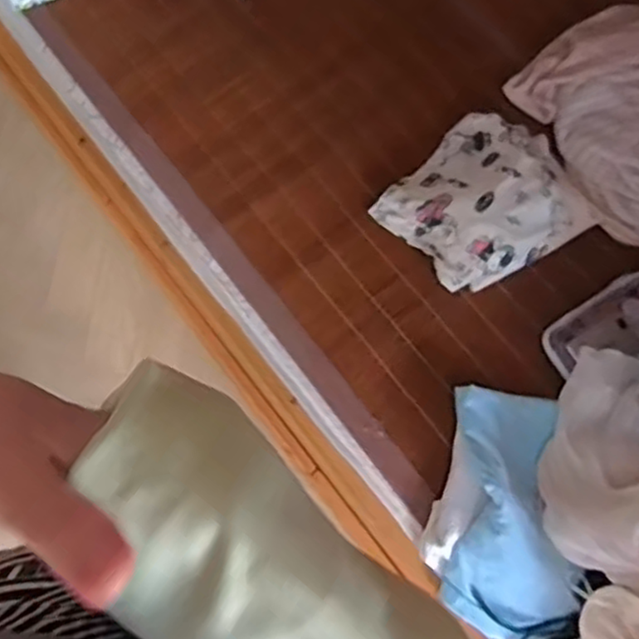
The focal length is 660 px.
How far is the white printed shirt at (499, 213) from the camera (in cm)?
107.9
